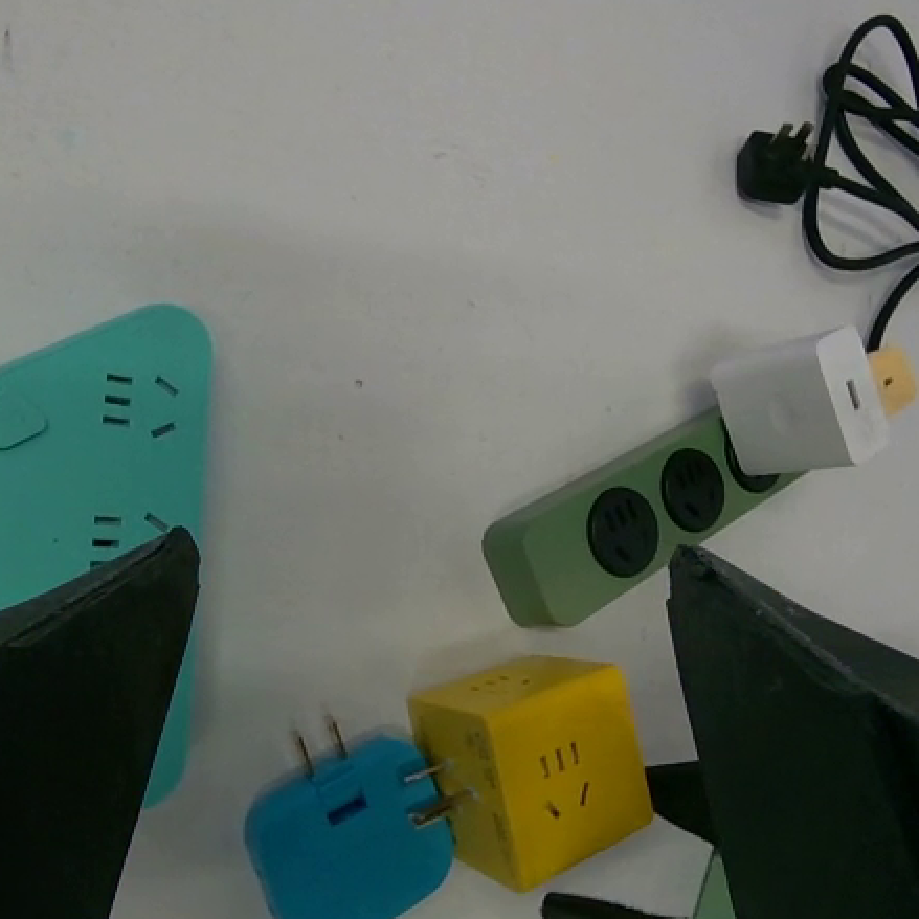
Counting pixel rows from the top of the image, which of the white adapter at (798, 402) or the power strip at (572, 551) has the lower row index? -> the white adapter
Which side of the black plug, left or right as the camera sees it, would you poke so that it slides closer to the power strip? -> right
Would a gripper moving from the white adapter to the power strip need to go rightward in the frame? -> no
